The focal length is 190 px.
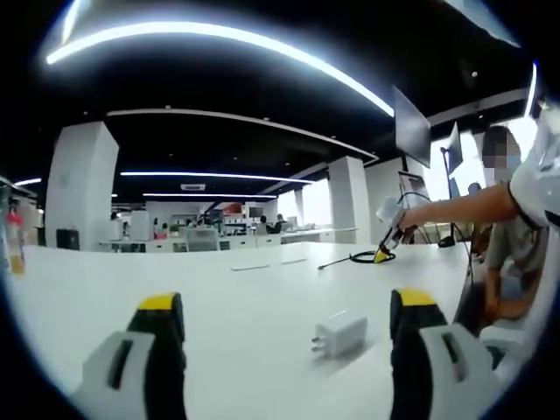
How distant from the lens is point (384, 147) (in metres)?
4.26

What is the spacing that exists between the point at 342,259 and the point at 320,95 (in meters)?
2.80

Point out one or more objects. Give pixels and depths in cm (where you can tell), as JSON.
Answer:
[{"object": "cable", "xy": [360, 257]}, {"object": "person", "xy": [516, 219]}, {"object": "white charger adapter", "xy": [340, 333], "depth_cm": 13.7}]

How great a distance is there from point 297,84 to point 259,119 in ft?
2.93

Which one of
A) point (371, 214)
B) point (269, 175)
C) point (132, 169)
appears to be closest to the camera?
point (132, 169)

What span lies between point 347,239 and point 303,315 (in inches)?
172.85

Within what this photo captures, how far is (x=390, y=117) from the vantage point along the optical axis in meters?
3.00

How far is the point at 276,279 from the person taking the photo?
461 mm

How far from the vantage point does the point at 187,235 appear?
2047 millimetres

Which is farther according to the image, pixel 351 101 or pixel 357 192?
pixel 357 192

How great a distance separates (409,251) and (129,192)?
24.676 feet

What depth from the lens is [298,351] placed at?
0.16m

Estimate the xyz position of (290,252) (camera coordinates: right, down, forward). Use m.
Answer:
(0.036, 0.225, 0.940)

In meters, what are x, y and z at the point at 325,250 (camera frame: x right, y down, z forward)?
(0.214, 0.214, 0.913)

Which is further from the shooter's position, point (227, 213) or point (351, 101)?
point (227, 213)

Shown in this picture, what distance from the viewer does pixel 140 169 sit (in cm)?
389.1

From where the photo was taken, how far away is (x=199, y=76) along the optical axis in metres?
1.81

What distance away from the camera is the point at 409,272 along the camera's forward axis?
1.145 ft
